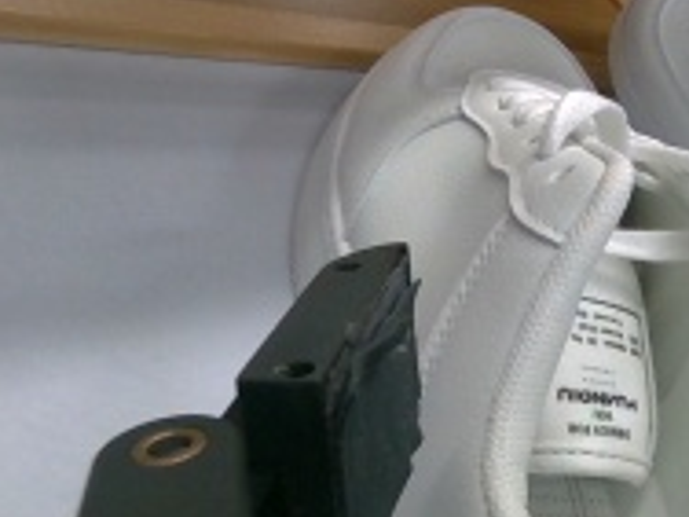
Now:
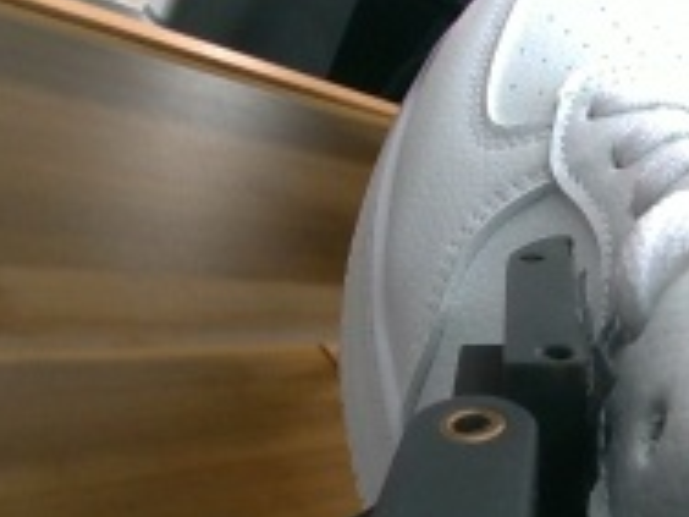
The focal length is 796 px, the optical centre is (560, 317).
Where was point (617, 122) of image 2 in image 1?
moved
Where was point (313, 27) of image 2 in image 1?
out of view
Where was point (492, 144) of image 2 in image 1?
moved
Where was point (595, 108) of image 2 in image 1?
moved
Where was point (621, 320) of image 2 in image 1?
moved
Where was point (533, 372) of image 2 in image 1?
on the gripper
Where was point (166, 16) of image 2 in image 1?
out of view
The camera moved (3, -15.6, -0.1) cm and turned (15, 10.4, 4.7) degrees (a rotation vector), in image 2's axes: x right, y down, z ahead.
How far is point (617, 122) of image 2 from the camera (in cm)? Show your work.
In image 1: it moved, so can't triangulate
Depth ≈ 15.0 cm
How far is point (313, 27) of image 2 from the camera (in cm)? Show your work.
In image 1: out of view, so can't triangulate
Depth ≈ 166.9 cm
